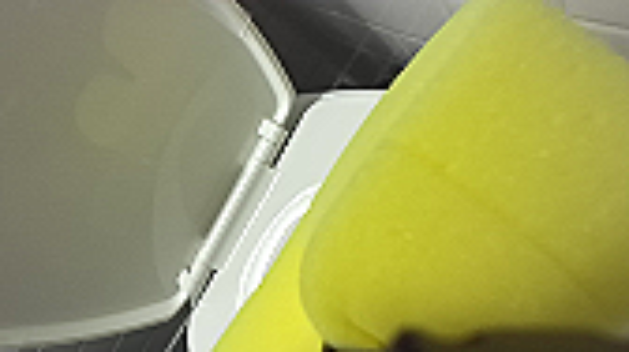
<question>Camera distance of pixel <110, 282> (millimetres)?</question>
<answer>331 mm</answer>
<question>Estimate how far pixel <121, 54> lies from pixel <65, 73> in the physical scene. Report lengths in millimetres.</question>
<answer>43 mm</answer>
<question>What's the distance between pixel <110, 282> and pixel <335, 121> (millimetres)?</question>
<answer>279 mm</answer>
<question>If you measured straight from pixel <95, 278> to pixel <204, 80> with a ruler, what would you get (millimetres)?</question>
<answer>223 mm</answer>
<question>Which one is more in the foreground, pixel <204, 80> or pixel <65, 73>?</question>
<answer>Pixel <65, 73></answer>
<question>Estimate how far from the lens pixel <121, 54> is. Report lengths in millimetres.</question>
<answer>266 mm</answer>
